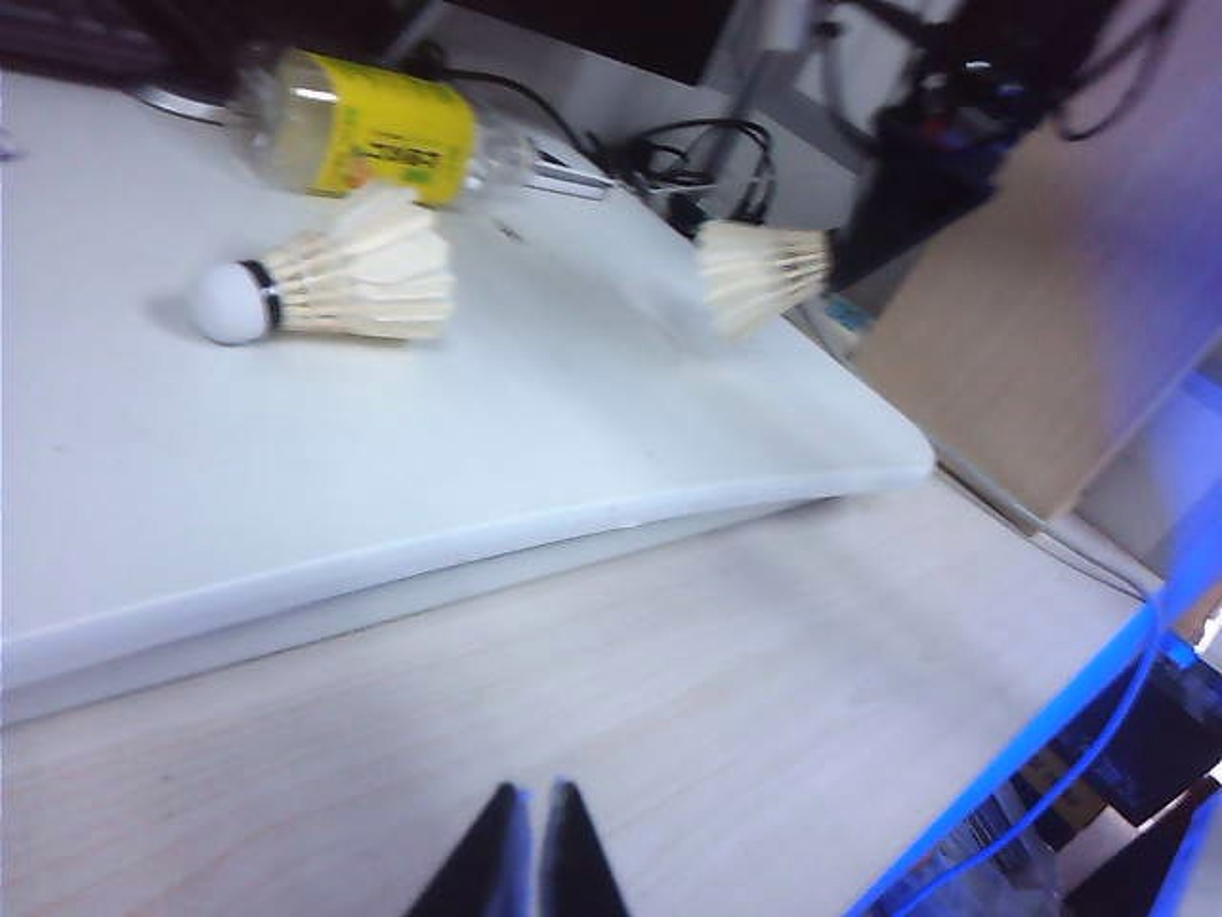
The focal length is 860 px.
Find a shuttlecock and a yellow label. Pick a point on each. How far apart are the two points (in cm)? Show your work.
Shuttlecock: at (371, 276), depth ≈ 31.6 cm
Yellow label: at (401, 128), depth ≈ 43.2 cm
Offset in the image plane ≈ 10.0 cm
Depth offset = 43.2 − 31.6 = 11.6 cm
Straight-line distance = √(offset in the image plane² + depth offset²) = √(10.0² + 11.6²) = 15.3 cm
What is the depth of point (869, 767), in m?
0.374
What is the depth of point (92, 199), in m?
0.340
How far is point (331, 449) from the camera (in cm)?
28.6
